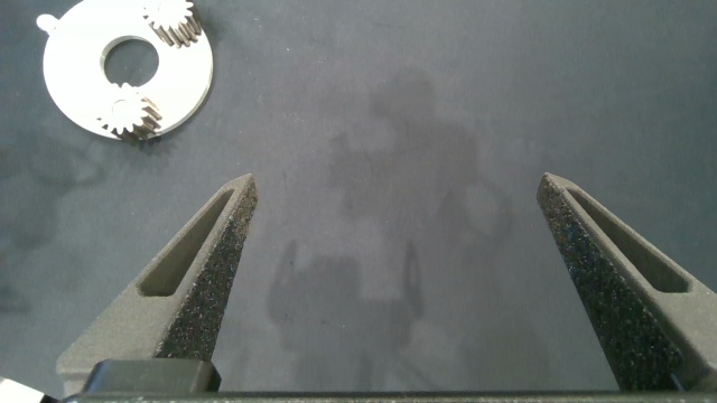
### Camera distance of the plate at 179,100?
About 0.317 m

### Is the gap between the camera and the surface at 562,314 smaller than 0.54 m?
Yes

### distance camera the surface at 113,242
About 0.304 m

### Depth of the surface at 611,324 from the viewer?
About 0.086 m

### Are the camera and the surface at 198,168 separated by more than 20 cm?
Yes

